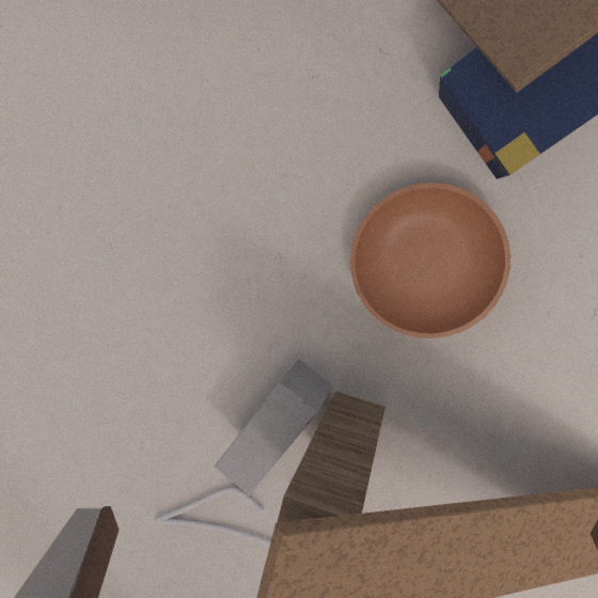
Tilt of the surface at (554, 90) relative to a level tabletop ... 0°
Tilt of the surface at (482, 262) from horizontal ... 34°
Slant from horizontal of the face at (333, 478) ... 90°
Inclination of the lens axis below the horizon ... 73°
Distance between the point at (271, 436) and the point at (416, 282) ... 13.0 centimeters
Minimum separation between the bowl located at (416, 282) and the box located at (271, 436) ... 5.9 centimeters
